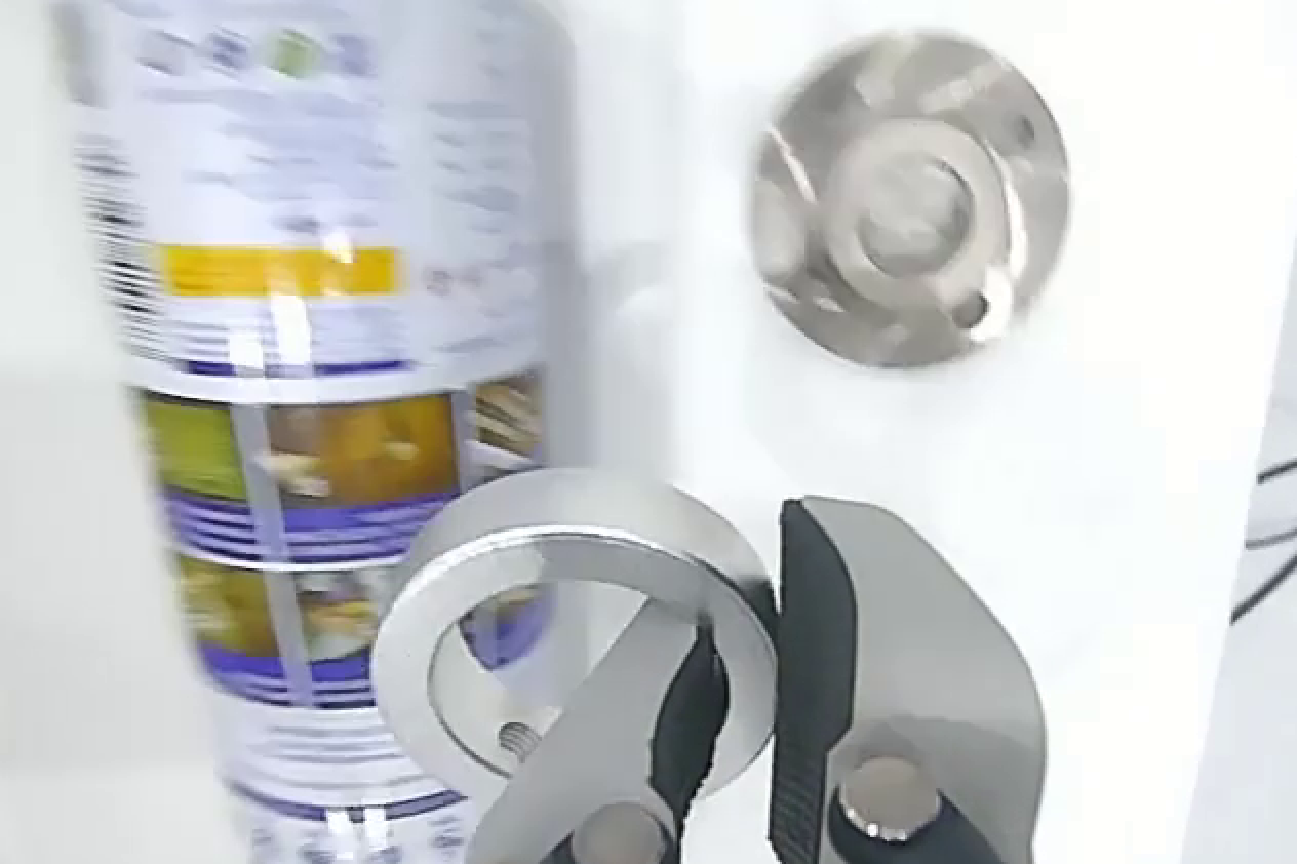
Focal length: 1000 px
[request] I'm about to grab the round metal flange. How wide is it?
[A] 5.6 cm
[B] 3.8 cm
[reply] [A]
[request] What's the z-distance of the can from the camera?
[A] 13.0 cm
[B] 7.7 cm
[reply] [A]
